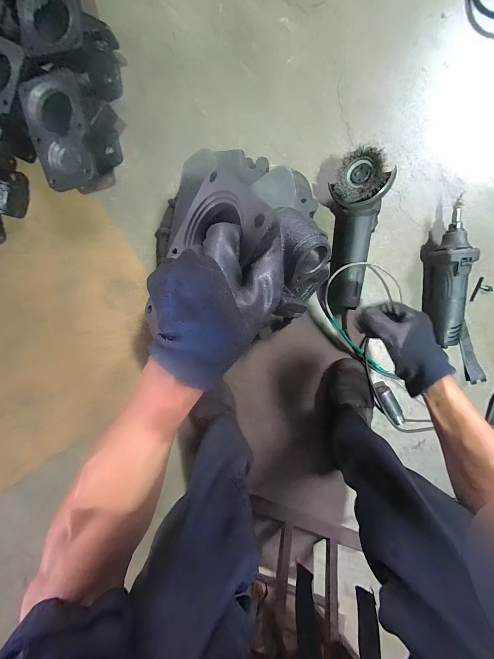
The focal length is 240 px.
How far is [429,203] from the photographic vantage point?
1.701 feet

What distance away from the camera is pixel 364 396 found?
543 mm

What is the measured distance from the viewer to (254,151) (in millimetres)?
534

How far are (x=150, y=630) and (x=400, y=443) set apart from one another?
2.006 ft

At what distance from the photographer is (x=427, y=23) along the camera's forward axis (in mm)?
474

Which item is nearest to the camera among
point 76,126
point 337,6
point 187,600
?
point 187,600

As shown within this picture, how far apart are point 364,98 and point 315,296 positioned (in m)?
0.41

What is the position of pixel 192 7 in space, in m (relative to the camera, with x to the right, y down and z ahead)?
(-0.115, -0.682, 0.519)

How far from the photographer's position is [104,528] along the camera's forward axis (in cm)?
19.0

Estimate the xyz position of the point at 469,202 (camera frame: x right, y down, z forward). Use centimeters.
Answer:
(47.5, -27.0, 52.2)

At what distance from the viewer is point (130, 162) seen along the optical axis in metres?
0.56

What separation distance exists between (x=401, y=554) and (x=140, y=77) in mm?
910

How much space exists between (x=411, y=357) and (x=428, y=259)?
31.6cm

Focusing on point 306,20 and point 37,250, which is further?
point 37,250

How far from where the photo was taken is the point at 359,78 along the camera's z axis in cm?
49.9

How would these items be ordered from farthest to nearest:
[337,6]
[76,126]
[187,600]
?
[337,6]
[76,126]
[187,600]

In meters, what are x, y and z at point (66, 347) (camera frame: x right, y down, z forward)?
(-0.468, 0.048, 0.635)

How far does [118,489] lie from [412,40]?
2.841 feet

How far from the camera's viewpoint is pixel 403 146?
0.51 meters

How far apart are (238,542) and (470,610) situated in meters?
0.20

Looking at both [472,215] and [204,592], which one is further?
[472,215]

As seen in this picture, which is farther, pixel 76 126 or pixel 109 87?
pixel 109 87

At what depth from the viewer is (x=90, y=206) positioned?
22.65 inches
